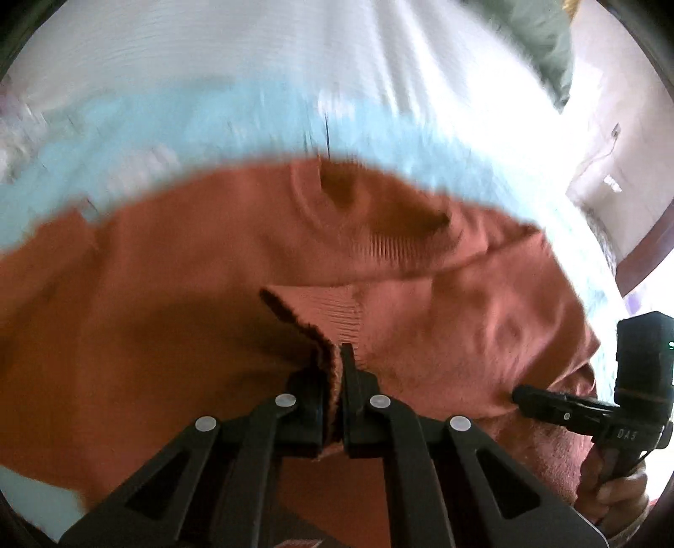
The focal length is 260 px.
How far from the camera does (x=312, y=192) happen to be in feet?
0.678

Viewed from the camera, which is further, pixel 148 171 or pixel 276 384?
pixel 148 171

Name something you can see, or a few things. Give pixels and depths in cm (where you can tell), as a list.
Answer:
- rust-orange sweater (148, 321): 12.5 cm
- white striped pillow (211, 47)
- pale blue floral bedsheet (148, 122): 19.5 cm

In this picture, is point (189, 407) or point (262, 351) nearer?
point (189, 407)

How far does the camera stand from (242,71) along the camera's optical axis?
0.782ft

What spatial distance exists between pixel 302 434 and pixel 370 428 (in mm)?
19

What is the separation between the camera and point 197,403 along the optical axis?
0.110 m

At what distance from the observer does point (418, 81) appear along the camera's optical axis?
29.6 cm

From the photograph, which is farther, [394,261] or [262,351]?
[394,261]

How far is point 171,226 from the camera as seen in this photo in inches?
6.00

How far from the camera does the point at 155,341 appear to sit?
0.124m

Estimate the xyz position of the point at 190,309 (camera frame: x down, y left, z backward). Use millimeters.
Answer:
(16, 83, -136)

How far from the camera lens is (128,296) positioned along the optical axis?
0.402 feet

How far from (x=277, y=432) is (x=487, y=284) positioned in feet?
0.693

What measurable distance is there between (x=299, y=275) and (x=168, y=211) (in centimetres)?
10.9

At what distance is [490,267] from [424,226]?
0.079 meters

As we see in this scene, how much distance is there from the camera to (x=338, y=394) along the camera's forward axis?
0.083 m

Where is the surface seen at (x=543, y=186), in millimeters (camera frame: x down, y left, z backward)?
(-238, -525, -452)
